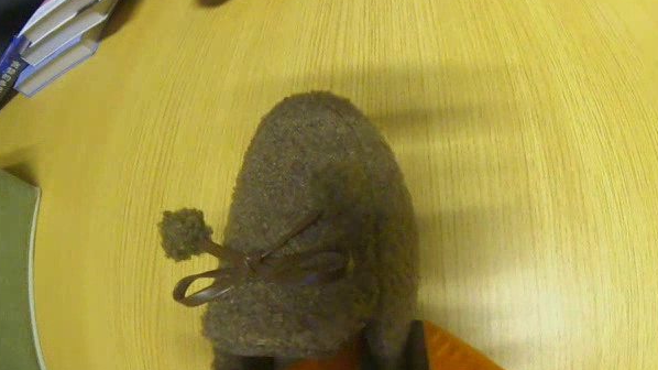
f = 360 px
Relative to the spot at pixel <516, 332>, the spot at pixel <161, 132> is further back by 12.0 centimeters.
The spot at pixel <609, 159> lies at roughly 16.5 centimeters from the camera.
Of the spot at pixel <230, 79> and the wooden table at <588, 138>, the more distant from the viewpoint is the spot at pixel <230, 79>.
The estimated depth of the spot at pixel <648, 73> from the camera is 17.3 centimeters.
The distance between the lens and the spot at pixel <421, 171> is 19.5 centimeters.
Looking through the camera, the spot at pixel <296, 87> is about 24.3 centimeters away.
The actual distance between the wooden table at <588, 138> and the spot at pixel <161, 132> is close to 30.6 centimeters.
